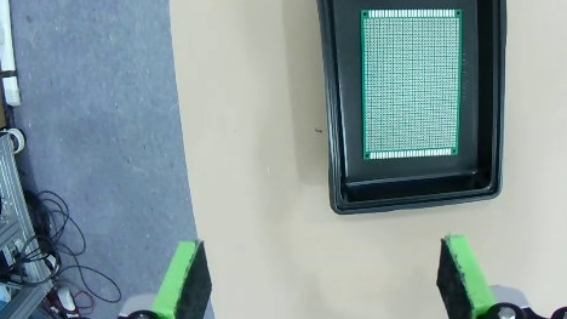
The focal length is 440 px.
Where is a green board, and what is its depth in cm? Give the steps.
Location: (411, 46)
Opposite edges: (411, 10), (413, 157)
Span in pixels = √((413 - 411)² + (157 - 10)²) = 147 px
Actual span ≈ 11.8 cm
Depth = focal length · actual span / span in pixels = 440 · 11.8 / 147 = 35.3 cm
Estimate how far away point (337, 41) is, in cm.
32.8
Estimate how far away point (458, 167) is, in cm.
35.6
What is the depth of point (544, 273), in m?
0.393
